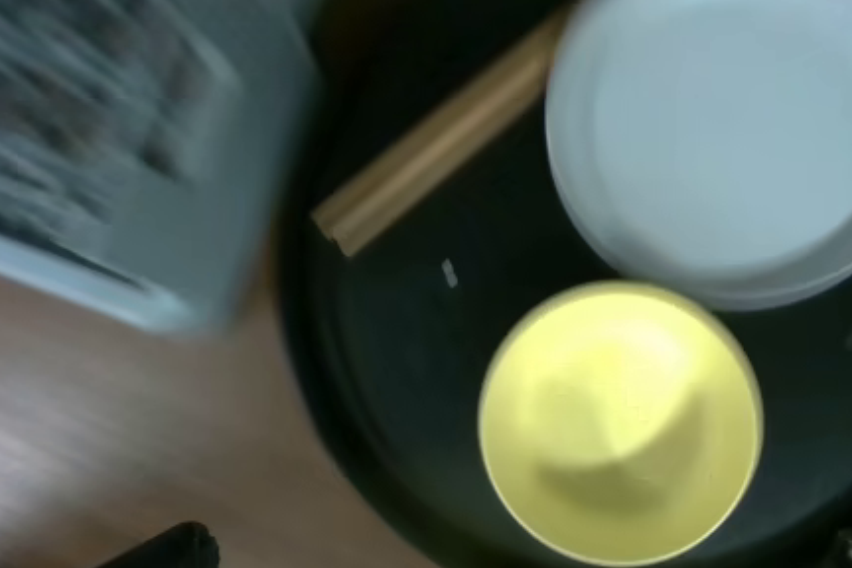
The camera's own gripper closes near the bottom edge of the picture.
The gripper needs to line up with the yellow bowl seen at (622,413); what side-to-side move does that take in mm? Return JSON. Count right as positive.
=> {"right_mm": 49}
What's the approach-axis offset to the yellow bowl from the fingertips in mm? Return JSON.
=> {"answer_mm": 190}
